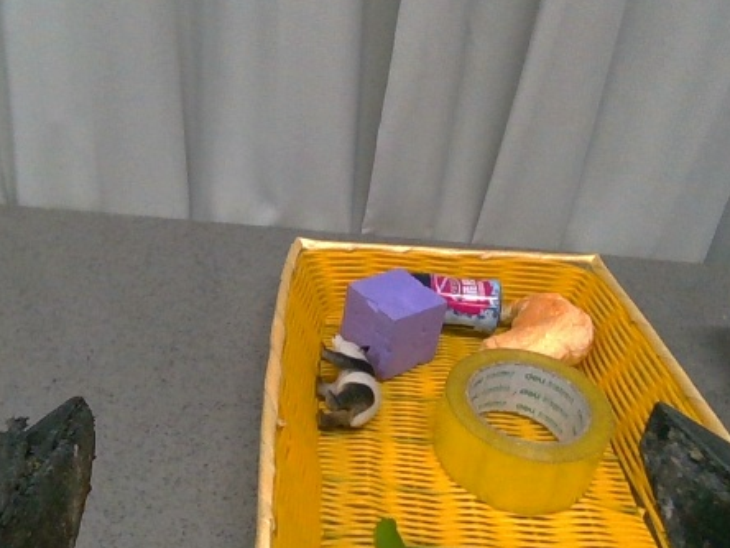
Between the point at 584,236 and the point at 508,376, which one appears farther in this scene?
the point at 584,236

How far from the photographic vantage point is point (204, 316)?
1.913 feet

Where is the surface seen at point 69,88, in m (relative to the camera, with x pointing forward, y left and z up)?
(0.663, 0.307, 0.194)

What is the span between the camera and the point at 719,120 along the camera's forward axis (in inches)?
27.65

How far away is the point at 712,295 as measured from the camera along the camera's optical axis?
726 mm

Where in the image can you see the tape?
[526,431]

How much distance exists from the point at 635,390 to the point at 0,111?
680 mm

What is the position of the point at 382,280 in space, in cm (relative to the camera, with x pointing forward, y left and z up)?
(53.4, -1.3, -0.6)

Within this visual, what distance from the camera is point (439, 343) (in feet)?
1.88

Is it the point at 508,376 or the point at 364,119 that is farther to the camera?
the point at 364,119

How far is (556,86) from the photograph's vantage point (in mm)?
661

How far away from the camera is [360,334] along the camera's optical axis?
1.715ft

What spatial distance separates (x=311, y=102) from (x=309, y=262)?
0.596ft

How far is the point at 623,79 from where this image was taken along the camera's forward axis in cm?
68.2

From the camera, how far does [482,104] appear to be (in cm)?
69.1

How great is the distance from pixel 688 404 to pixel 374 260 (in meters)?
0.27

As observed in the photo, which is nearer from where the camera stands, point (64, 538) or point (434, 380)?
point (64, 538)

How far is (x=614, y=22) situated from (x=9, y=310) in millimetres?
616
